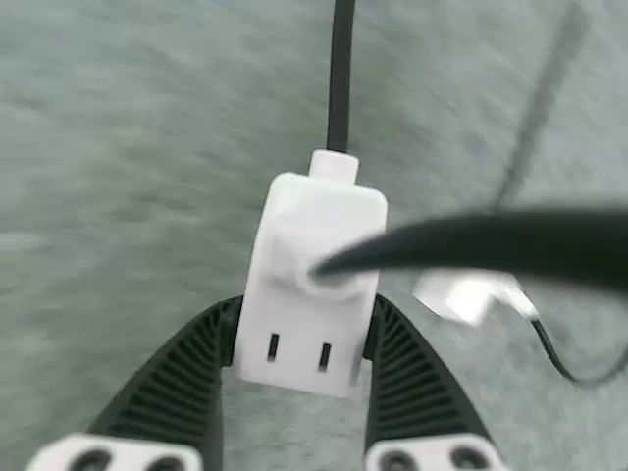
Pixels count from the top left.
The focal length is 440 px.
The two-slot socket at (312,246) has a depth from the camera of 0.110 m.
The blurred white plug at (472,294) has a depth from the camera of 0.210 m.
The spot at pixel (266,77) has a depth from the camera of 0.213 m.
